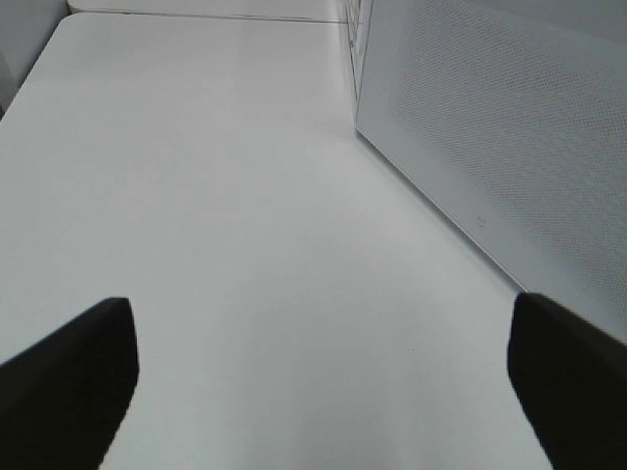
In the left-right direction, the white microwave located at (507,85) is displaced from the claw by 5.1 in to the right.
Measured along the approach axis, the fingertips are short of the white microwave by 10.1 in.
